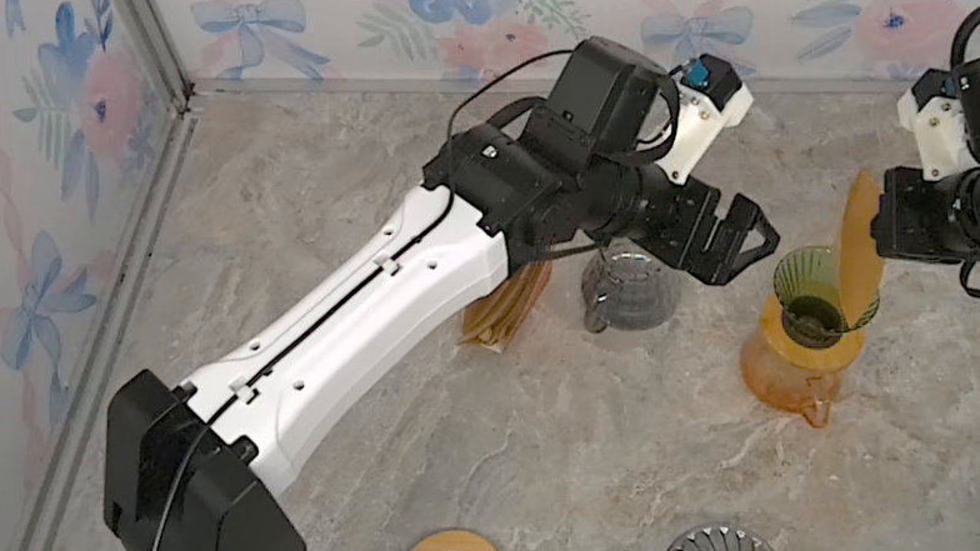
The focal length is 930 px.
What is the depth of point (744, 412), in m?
0.95
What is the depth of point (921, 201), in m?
0.70
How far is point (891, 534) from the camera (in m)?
0.88
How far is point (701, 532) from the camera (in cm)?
79.6
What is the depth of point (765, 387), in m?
0.96
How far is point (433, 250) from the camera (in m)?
0.51
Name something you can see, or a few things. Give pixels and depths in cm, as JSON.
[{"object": "orange glass carafe", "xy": [791, 377], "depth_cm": 88.2}]
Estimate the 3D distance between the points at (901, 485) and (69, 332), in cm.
89.0
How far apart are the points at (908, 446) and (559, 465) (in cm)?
35.0
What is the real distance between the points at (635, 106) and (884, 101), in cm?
75.3
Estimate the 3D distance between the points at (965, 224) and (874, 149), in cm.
55.1
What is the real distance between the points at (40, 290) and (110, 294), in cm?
12.6
